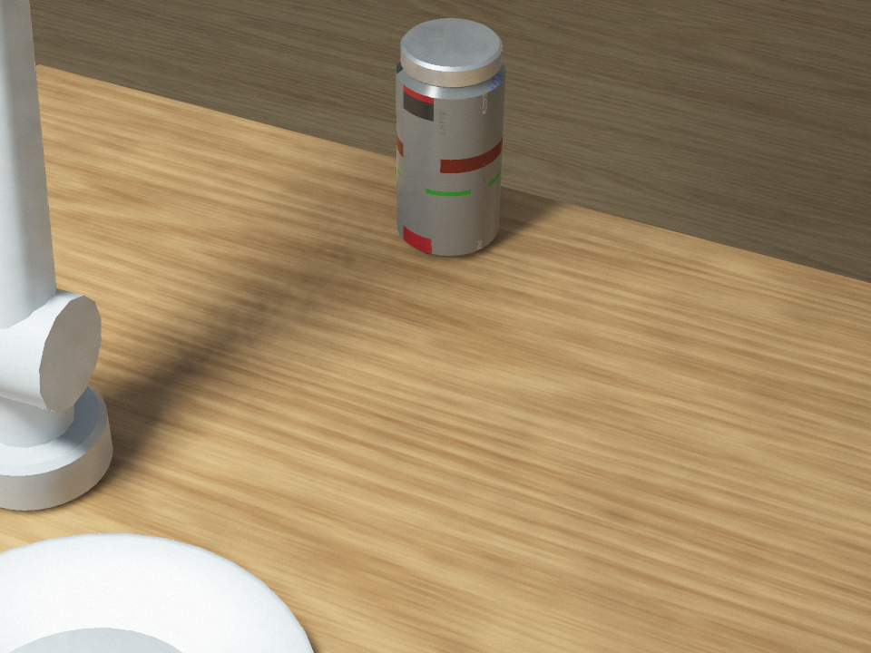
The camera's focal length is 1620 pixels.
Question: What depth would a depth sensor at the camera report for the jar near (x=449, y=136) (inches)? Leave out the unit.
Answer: 39.7

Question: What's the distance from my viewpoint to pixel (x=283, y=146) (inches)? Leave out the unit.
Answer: 46.2

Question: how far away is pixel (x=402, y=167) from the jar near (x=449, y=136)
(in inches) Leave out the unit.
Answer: 2.0

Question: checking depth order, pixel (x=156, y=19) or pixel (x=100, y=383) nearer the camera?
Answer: pixel (x=100, y=383)

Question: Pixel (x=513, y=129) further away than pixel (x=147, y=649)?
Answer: yes

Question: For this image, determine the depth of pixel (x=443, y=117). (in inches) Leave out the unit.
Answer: 39.3

